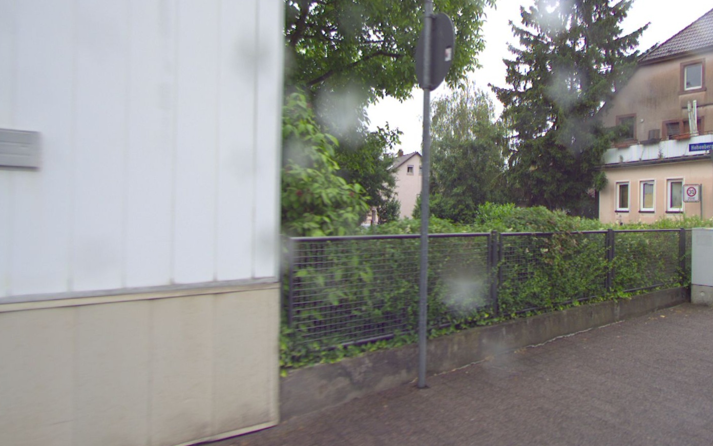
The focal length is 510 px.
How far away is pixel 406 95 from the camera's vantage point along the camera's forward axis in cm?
1360

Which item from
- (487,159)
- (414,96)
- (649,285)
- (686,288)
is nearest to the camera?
(649,285)

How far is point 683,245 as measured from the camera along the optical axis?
7.49 meters

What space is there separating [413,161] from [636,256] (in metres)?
52.5

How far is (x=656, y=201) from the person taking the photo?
71.6 ft

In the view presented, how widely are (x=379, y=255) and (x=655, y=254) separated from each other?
4.88 m

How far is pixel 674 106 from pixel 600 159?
4999mm

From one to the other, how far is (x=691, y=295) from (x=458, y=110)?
128 ft

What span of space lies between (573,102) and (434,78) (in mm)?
24289

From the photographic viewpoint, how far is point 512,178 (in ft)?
90.7

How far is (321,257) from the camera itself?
455 centimetres

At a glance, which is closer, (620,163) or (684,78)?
(620,163)

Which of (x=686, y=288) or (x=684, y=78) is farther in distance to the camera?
(x=684, y=78)

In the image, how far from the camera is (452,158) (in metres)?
43.0

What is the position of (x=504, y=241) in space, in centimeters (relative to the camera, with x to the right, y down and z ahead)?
(146, 17, 492)

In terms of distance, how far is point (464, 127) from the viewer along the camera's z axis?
4549 centimetres

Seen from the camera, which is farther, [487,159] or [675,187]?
[487,159]

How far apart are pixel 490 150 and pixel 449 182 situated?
4.25m

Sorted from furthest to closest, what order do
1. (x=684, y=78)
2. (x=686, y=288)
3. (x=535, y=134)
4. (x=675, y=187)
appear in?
(x=535, y=134) → (x=684, y=78) → (x=675, y=187) → (x=686, y=288)

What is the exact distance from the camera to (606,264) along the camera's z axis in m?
6.11

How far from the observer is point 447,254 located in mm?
4669

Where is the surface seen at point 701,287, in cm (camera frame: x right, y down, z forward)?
(518, 93, 725)

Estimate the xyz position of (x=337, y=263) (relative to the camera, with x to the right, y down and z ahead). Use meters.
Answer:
(-0.15, 0.32, 4.18)
